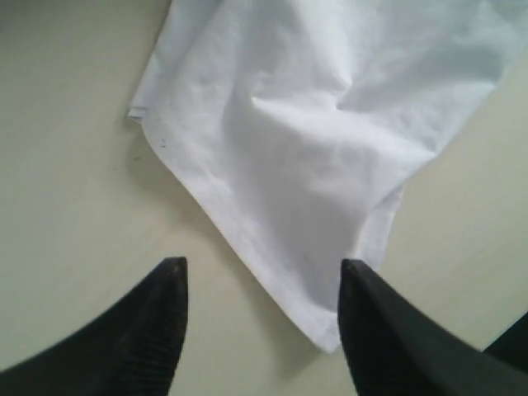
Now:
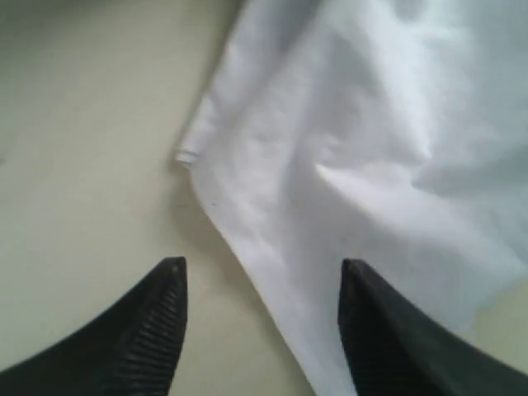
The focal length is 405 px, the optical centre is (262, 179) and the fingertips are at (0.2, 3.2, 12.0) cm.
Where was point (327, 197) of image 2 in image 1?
[264, 126]
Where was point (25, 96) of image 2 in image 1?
out of view
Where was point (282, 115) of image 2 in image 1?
[218, 58]
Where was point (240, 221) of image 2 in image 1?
[189, 159]
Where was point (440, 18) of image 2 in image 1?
out of view
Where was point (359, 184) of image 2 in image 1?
[289, 111]
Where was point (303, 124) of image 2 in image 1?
[237, 64]
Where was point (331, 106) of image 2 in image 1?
[260, 45]
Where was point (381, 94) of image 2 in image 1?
[302, 29]
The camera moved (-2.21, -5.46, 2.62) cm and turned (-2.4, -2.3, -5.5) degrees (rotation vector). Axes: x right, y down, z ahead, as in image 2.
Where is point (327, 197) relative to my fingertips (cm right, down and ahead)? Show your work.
Same point in image 1: (264, 126)
Lens distortion: small
Corrected for the turn = (264, 126) rotated by (2.4, 2.3, 5.5) degrees = (286, 110)
Parallax in y = 110 − 197 = -87 px
Pixels from centre = 110 − 179 = -69 px
Depth = (focal length × move down − pixels from centre × move ahead) / parallax = (405 × (-5.46) − (-69) × 2.62) / (-87) = (-2211.3 − (-180.78)) / (-87) = -2030.52 / (-87) = 23.3 cm
Right of the camera = (x − centre x) × depth / focal length = (327 − 262) × 23.3 / 405 = 3.7 cm
Down from the camera = (y − centre y) × depth / focal length = (197 − 179) × 23.3 / 405 = 1.0 cm
Offset = (right, down, depth) − fingertips = (3.7, 1.0, 23.3) − (0.2, 3.2, 12.0) = (3.5, -2.2, 11.3) cm
If I closed now, would that point be between the fingertips? no
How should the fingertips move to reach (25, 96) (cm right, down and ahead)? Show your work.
Same point in image 1: out of view, so can't triangulate
Depth ≈ 29.8 cm
Right of the camera ≈ -17.2 cm
Down from the camera ≈ -6.1 cm
Offset = (right, down, depth) − fingertips = (-17.2, -6.1, 29.8) − (0.2, 3.2, 12.0) = (-17.4, -9.3, 17.8) cm
If I closed now, would that point be between the fingertips? no
